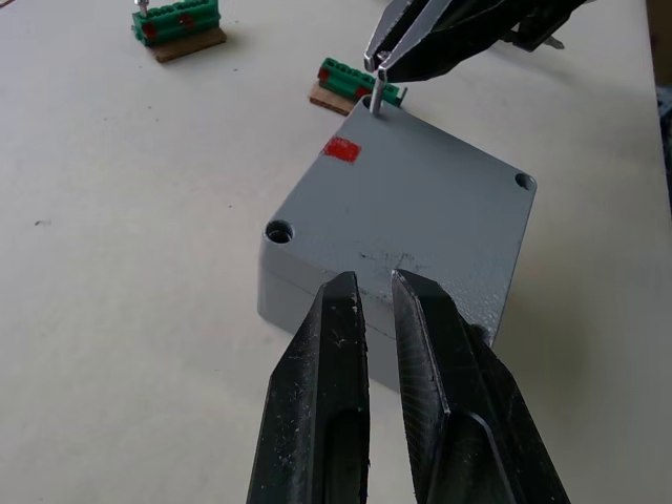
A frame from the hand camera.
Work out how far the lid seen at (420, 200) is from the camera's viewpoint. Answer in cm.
~13.5 cm
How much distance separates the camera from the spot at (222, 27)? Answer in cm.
~24.5 cm
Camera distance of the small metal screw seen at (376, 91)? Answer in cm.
~14.4 cm
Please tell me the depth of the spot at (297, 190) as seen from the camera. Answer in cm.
~12.9 cm
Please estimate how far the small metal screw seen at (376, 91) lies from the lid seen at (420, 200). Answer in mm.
~42 mm
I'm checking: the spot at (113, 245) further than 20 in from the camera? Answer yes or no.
no
